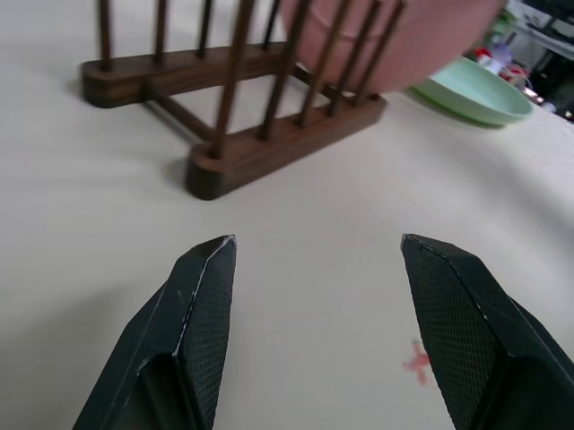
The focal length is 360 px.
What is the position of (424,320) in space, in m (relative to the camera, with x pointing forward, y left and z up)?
(0.091, -0.035, -0.027)

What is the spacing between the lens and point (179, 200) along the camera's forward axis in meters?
0.18

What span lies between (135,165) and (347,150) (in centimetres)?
15.0

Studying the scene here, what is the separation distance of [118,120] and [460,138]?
0.32 meters

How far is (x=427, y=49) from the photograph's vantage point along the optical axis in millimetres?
264

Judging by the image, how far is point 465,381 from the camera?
7.0 cm

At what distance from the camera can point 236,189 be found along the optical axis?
7.66 inches

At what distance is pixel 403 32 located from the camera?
0.26m

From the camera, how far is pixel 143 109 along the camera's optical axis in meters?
0.22

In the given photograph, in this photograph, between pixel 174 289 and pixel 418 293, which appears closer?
pixel 174 289

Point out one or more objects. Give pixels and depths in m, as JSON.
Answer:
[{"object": "green plate", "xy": [475, 90], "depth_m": 0.487}]

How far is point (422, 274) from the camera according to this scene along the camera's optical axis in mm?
92

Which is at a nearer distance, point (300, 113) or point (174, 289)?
point (174, 289)

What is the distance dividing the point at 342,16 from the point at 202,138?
103 millimetres

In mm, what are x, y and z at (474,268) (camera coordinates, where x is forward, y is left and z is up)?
(75, -40, -11)

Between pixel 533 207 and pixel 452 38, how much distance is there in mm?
155

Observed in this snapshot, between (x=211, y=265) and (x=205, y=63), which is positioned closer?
(x=211, y=265)

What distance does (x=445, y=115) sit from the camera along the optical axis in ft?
1.31
